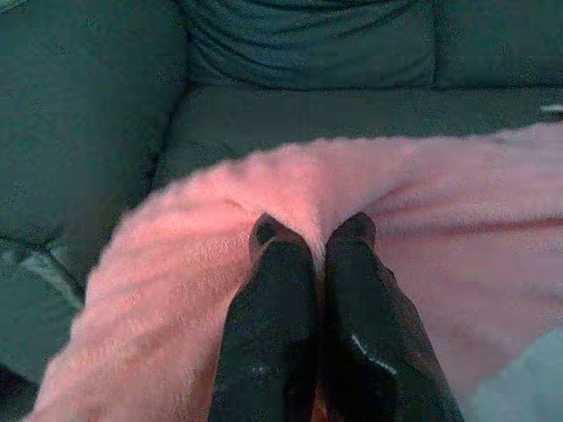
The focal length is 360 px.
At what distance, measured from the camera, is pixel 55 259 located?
230 millimetres

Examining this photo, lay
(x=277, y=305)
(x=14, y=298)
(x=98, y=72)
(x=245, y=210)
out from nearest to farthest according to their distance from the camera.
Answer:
(x=277, y=305) → (x=245, y=210) → (x=14, y=298) → (x=98, y=72)

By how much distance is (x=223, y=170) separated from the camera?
5.30 inches

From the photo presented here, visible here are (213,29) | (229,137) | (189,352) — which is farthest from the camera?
(213,29)

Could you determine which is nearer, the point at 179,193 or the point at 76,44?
the point at 179,193

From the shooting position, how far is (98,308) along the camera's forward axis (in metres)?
0.11

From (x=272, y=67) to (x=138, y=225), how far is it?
21.10 inches

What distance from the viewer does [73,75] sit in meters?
0.31

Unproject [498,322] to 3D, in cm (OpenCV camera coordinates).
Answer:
(5.8, 3.1, 9.7)

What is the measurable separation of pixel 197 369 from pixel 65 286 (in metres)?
0.20

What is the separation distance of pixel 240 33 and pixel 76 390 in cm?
60.7

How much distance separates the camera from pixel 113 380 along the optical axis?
81mm

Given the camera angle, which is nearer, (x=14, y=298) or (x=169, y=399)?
(x=169, y=399)

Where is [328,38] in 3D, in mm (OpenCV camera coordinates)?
(75, -293, 607)

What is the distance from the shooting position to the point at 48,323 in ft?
0.84

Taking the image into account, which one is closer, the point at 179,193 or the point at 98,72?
the point at 179,193

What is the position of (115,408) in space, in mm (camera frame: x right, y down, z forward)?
(-35, 42, 74)

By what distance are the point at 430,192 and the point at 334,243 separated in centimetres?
5.4

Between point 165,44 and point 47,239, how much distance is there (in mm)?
396

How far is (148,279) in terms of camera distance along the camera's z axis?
0.351ft

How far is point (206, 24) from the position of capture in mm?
595

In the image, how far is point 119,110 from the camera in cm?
33.4

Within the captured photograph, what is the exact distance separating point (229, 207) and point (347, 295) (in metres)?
0.06
